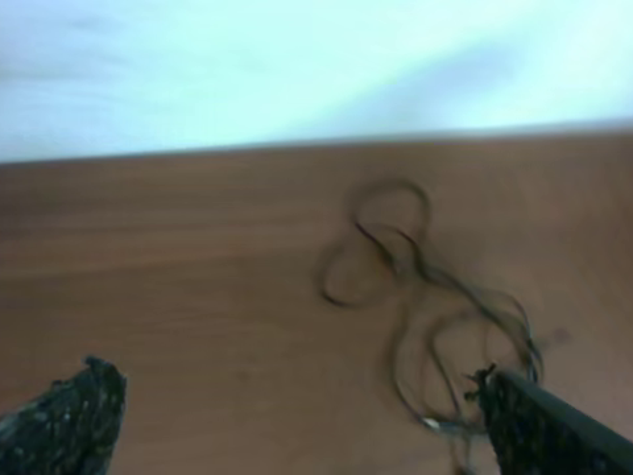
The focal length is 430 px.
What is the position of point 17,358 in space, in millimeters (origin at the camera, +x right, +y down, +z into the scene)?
(-283, 114, 399)

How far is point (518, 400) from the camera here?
0.085 meters

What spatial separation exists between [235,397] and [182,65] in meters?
0.332

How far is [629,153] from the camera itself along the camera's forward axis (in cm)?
62.5

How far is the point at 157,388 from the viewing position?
39.9 centimetres

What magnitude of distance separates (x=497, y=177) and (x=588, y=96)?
17.2 cm

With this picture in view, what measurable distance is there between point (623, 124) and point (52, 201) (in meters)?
0.801

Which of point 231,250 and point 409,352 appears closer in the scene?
point 409,352

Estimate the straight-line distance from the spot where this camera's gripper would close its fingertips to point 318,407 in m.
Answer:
0.336

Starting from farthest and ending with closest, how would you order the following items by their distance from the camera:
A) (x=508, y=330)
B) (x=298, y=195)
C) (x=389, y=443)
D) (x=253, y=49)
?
(x=298, y=195) → (x=508, y=330) → (x=253, y=49) → (x=389, y=443)

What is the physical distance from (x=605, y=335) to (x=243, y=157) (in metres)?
0.471

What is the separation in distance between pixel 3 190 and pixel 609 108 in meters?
0.805

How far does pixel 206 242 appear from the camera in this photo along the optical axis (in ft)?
1.577

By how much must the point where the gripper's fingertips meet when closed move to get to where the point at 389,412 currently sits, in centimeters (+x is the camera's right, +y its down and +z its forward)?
(7.2, 13.4, 31.6)

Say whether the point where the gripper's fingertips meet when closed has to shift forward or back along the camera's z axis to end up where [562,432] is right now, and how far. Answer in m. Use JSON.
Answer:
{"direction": "back", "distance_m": 0.023}

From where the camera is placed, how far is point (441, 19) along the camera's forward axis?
1.433 ft

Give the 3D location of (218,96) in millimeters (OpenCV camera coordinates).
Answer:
(-109, -155, 473)

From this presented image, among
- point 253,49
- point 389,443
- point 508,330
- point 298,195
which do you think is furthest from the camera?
point 298,195

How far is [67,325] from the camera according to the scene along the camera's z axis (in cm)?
42.0

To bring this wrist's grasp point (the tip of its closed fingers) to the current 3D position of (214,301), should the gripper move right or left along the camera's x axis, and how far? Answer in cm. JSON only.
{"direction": "left", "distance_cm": 10.5}

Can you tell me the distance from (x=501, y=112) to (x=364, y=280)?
0.312 m

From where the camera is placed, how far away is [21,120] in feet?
1.485

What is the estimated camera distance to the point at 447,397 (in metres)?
0.423

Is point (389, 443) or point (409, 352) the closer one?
point (389, 443)

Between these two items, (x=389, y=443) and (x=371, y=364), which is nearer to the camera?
(x=389, y=443)

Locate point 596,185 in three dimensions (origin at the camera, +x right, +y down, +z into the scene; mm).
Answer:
(385, -72, 586)

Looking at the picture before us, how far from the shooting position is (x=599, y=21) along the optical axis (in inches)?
18.70
